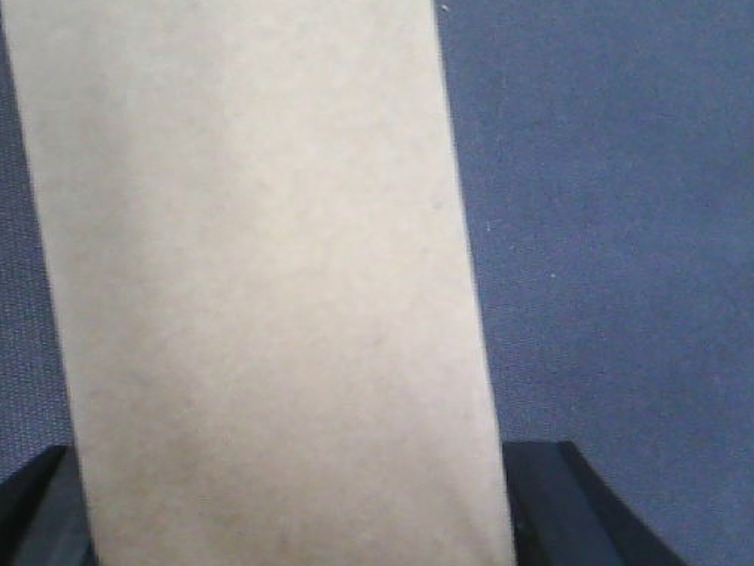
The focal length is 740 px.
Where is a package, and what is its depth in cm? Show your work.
Position in the image: (245, 225)
Edges: (61, 343), (472, 281)
Apparent span = sqrt((472 - 61)^2 + (343 - 281)^2) = 416 px
Actual span ≈ 4.9 cm
Depth = focal length * actual span / apparent span = 740 * 4.9 / 416 = 8.7 cm
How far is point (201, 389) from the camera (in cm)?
8.4
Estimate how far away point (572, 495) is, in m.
0.086
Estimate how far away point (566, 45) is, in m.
0.391
